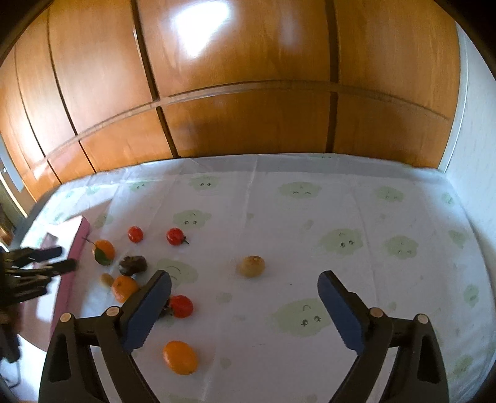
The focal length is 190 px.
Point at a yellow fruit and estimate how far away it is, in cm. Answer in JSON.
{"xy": [252, 266], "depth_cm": 21.5}
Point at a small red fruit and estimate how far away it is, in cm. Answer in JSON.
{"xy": [176, 237], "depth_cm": 26.0}
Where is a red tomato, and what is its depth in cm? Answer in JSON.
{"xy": [181, 305], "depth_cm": 18.6}
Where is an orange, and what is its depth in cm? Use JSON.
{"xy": [179, 356], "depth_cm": 14.0}
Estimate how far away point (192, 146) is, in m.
0.434
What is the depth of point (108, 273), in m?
0.239
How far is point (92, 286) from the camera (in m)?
0.222
